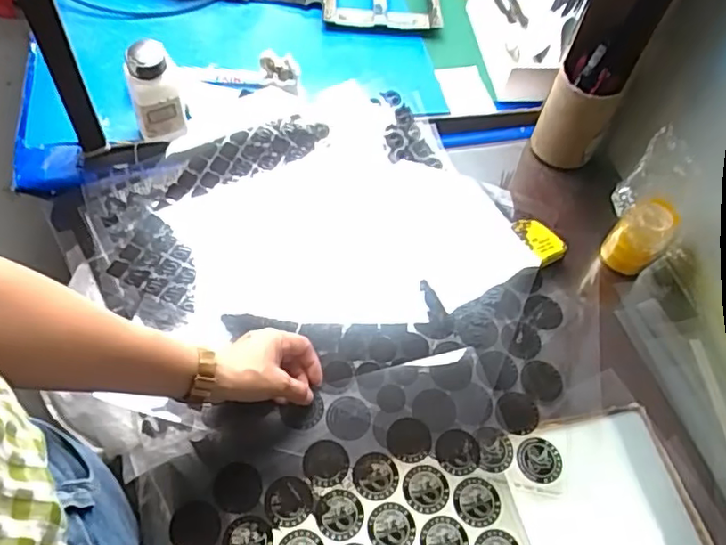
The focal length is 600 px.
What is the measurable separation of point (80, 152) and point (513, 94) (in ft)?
1.907

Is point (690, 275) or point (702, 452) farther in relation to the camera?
point (690, 275)

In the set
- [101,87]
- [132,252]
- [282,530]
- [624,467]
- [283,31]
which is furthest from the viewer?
[283,31]

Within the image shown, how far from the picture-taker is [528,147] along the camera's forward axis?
31.49 inches

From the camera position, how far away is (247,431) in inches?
21.79

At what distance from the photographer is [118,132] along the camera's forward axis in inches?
28.33

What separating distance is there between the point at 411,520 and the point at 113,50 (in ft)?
2.256

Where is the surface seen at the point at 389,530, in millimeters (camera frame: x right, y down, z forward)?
(23, 224, 520)

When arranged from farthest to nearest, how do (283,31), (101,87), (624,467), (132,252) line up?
(283,31)
(101,87)
(132,252)
(624,467)

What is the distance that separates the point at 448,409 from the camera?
22.96 inches

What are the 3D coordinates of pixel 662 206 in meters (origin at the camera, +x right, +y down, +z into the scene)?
(0.320, -0.071, 0.645)

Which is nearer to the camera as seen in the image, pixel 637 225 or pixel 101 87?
pixel 637 225

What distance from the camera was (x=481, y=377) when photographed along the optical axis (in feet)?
1.979

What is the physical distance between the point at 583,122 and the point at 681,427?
363 mm

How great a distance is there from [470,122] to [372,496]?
51.1 centimetres

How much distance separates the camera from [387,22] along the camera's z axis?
0.902 m

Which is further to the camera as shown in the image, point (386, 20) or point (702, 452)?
point (386, 20)

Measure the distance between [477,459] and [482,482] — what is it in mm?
21

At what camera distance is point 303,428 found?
56.1cm

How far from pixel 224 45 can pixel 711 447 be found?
2.460ft

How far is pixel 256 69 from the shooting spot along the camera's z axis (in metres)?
0.760

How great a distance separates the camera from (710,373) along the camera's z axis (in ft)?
2.059

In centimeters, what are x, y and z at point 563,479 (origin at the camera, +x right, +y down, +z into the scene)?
(18.5, 19.1, 55.5)
